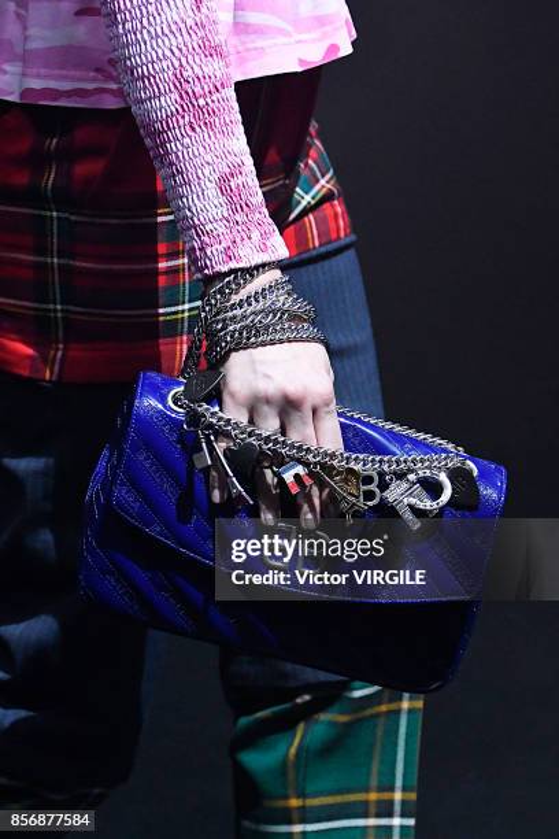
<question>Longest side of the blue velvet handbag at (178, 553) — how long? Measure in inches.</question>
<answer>12.2 in</answer>
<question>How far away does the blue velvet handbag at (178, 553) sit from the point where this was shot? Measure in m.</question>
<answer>1.784 m</answer>
